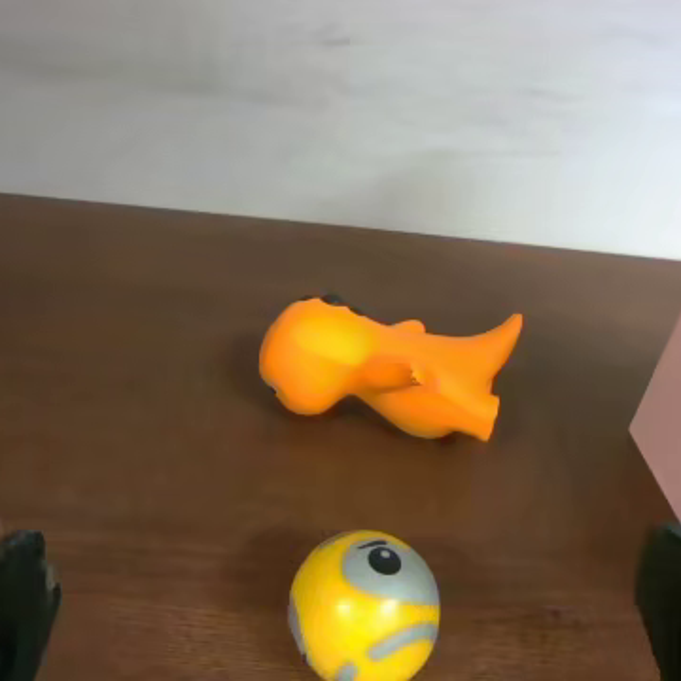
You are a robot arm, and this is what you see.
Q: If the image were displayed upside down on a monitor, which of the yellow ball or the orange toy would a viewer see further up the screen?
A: The yellow ball.
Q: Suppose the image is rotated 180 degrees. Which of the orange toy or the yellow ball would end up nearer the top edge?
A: The yellow ball.
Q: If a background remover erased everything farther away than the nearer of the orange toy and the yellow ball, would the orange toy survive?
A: No.
